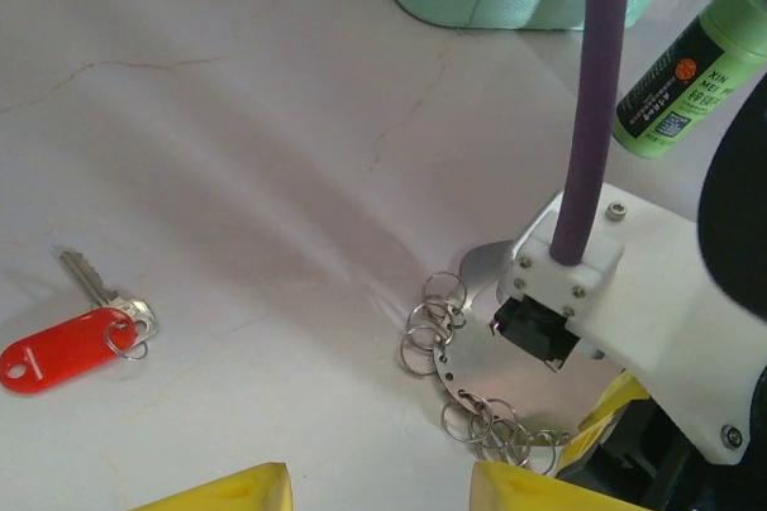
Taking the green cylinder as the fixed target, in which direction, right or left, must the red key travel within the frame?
Right.
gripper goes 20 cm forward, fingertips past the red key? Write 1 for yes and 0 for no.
1
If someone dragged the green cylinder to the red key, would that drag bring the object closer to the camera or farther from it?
Closer.
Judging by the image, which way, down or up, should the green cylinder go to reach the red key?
Down.
